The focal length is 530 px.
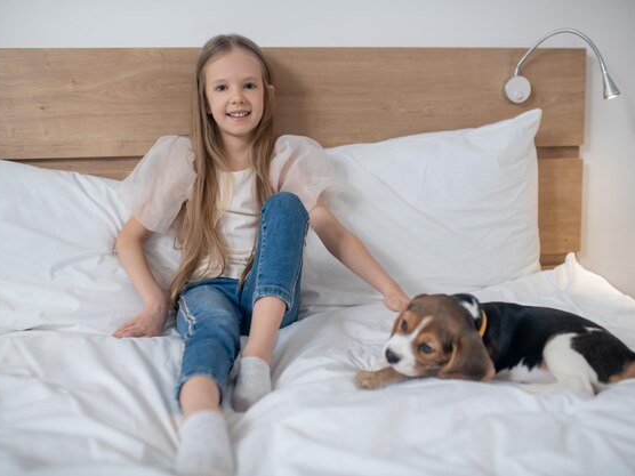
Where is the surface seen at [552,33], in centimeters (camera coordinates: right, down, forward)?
(64, -56, 145)

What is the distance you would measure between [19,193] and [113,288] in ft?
1.05

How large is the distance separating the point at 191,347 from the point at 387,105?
3.13ft

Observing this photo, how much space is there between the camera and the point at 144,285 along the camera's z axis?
1.18m

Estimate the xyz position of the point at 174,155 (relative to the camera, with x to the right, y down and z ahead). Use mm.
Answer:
(-347, -199, 1299)

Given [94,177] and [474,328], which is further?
[94,177]

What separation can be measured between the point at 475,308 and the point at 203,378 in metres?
0.44

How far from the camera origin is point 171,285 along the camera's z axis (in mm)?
1243

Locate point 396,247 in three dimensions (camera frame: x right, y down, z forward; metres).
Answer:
(0.20, 0.02, 1.36)

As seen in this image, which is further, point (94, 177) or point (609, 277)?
point (609, 277)

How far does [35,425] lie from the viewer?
751mm

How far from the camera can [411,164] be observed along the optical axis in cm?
141

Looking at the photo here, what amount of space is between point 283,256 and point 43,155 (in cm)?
81

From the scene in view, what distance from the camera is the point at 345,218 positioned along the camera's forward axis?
137 cm

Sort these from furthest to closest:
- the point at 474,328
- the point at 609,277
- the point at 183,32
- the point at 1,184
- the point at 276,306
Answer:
the point at 609,277, the point at 183,32, the point at 1,184, the point at 276,306, the point at 474,328

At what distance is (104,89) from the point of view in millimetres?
1431

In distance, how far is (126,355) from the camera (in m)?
0.97

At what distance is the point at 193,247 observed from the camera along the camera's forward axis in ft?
4.08

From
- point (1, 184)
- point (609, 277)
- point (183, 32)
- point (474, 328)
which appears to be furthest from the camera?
point (609, 277)

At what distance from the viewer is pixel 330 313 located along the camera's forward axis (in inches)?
49.6

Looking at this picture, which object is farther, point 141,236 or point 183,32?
point 183,32

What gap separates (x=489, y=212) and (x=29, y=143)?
1.24 m

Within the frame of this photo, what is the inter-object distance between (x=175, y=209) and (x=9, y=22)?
2.29ft
